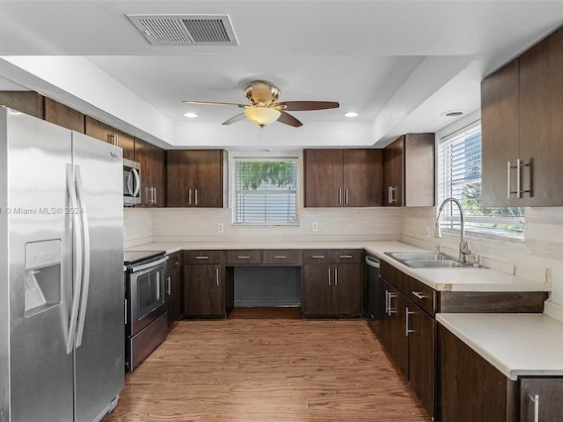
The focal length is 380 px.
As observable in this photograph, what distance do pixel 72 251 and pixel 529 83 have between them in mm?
2379

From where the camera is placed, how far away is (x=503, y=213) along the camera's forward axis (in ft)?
8.92

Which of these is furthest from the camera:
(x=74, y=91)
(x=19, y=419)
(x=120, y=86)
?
(x=120, y=86)

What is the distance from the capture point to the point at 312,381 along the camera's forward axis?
9.55 feet

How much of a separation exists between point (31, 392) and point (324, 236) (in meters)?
3.84

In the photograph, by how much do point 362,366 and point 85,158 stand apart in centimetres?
262

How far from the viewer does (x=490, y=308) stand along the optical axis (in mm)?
2105

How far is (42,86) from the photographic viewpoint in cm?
229

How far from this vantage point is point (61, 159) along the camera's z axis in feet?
6.18

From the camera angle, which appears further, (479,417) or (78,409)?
(78,409)

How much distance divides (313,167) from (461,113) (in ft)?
6.71

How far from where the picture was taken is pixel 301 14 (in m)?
1.51

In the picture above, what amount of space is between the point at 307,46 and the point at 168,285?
9.67 ft

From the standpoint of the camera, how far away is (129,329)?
119 inches

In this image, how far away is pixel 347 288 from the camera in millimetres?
4447

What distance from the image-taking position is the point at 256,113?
300 cm

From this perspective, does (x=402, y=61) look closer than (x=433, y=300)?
No

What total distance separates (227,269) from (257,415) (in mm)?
2323

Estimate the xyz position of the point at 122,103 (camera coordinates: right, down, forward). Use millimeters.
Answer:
(-1344, -908, 3185)

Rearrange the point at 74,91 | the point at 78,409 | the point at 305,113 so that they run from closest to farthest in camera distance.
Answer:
the point at 78,409 < the point at 74,91 < the point at 305,113

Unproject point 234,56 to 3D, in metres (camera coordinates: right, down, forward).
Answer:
(-0.33, -1.07, 2.63)

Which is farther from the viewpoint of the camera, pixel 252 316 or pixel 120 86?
pixel 252 316

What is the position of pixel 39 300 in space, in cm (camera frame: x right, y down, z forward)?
(-115, 42, 178)
